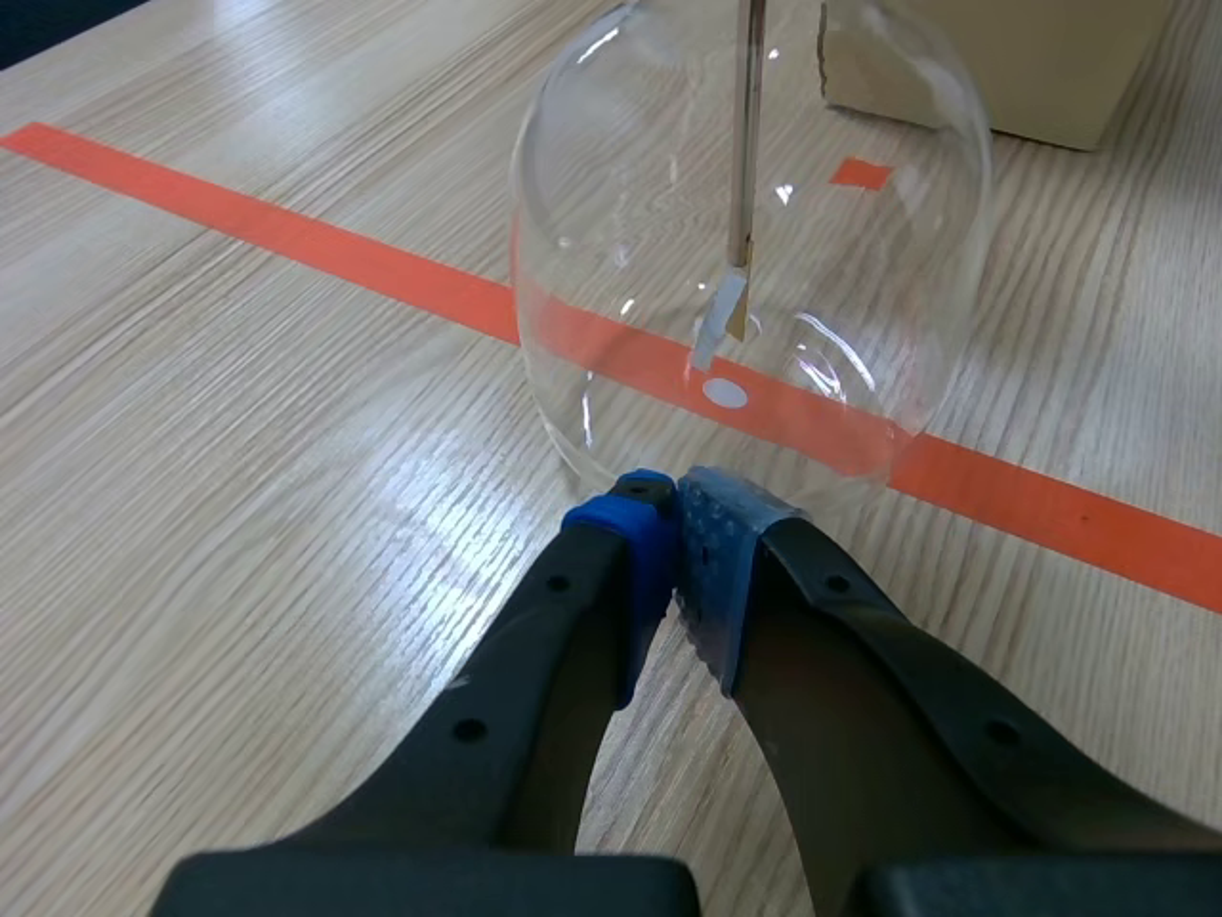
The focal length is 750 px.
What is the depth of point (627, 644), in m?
0.129
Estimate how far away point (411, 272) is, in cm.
23.5
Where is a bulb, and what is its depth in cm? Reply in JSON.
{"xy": [791, 363], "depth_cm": 19.9}
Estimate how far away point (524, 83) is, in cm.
30.7
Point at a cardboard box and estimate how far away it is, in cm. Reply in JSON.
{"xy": [1051, 62], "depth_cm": 24.0}
